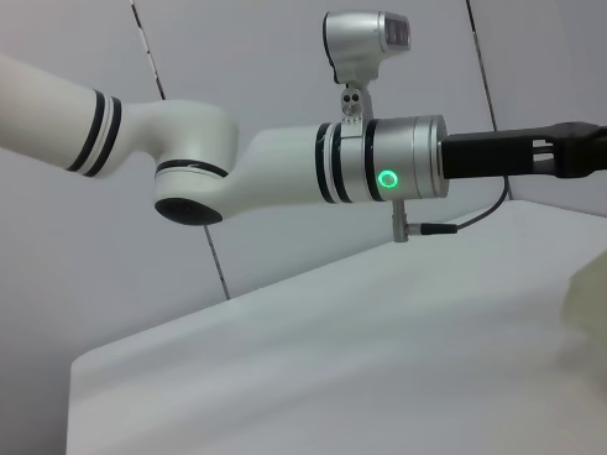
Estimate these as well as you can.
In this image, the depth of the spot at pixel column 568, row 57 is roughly 81 cm.
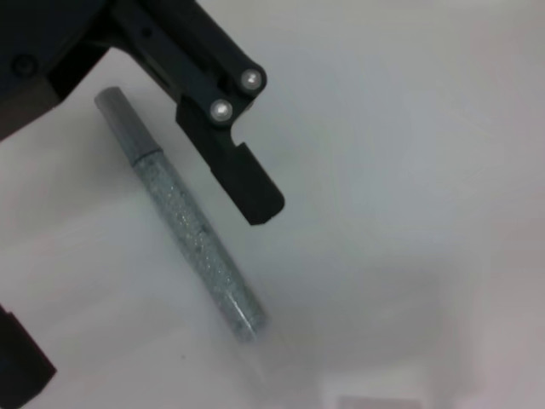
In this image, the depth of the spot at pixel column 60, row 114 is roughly 22 cm.
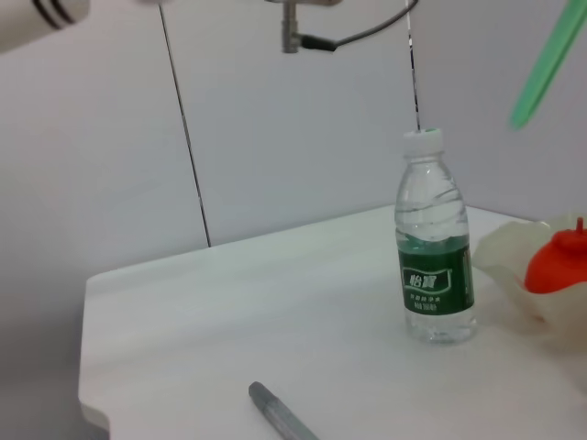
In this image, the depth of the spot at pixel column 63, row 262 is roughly 85 cm.
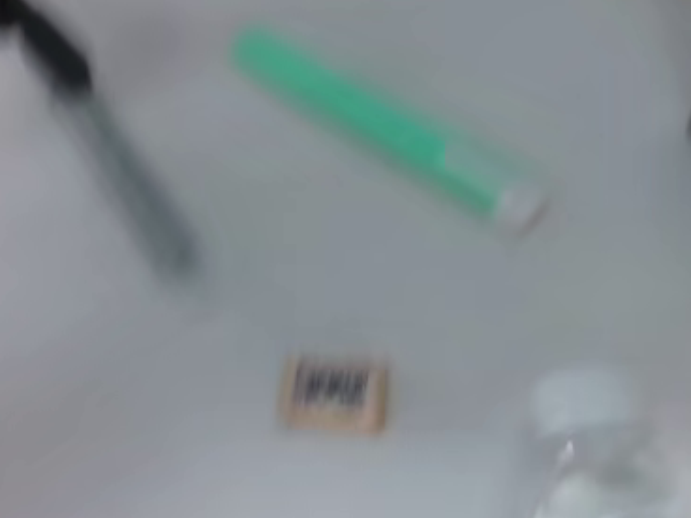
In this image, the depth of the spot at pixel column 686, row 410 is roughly 34 cm.
